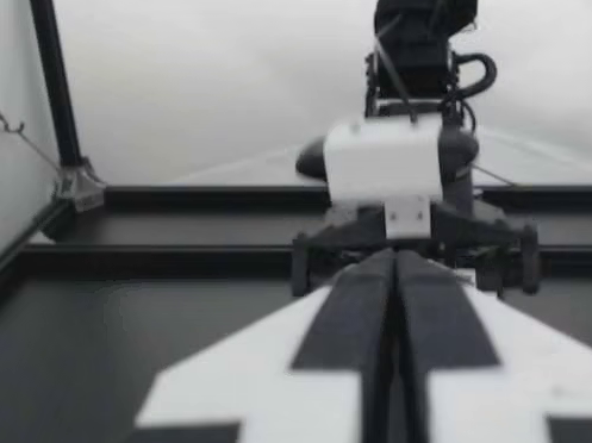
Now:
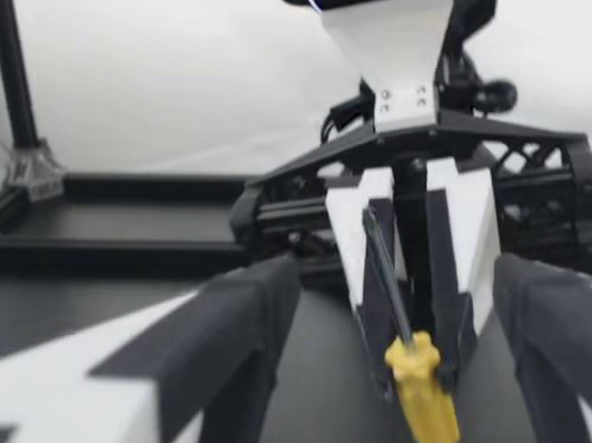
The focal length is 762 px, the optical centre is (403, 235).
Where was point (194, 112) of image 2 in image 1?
[217, 130]
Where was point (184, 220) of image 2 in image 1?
[212, 227]
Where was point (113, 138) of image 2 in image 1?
[146, 155]
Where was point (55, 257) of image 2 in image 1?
[105, 261]
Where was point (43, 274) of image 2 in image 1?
[96, 275]
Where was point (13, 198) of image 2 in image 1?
[62, 209]
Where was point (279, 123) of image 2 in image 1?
[292, 138]
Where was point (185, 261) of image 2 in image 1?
[216, 262]
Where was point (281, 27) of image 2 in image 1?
[293, 54]
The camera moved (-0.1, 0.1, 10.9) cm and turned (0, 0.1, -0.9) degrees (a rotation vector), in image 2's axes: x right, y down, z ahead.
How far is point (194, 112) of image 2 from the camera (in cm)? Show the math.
In image 1: (217, 130)
Lens distortion: small
With the camera's turn undone = (217, 130) rotated by (0, -0.1, 0.9) degrees = (217, 127)
Shift in x = 217 − 194 = 23 px
Pixels from centre = 217 − 403 = -186 px
Depth = (focal length × move right − pixels from centre × move ahead) ÷ shift = (762 × (-0.1) − (-186) × 10.9) ÷ 23 = (-76.2 − (-2027.4)) ÷ 23 = 1951.2 ÷ 23 = 84.8 cm
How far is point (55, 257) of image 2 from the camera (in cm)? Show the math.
In image 1: (105, 261)
Lens distortion: small
With the camera's turn undone = (105, 261) rotated by (0, -0.1, 0.9) degrees = (103, 256)
Shift in x = 103 − 55 = 48 px
Pixels from centre = 103 − 403 = -300 px
Depth = (focal length × move right − pixels from centre × move ahead) ÷ shift = (762 × (-0.1) − (-300) × 10.9) ÷ 48 = (-76.2 − (-3270)) ÷ 48 = 3193.8 ÷ 48 = 66.5 cm
